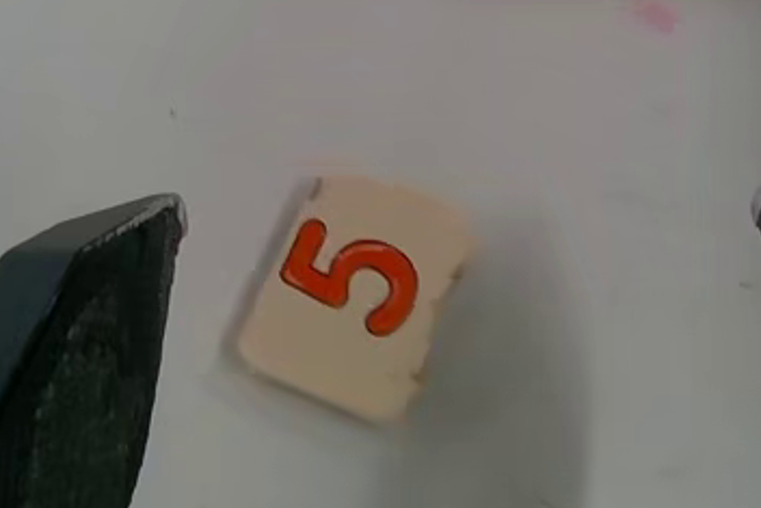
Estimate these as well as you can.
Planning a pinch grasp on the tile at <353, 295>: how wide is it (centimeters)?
About 2.7 centimeters

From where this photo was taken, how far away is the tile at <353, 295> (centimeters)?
About 12.9 centimeters

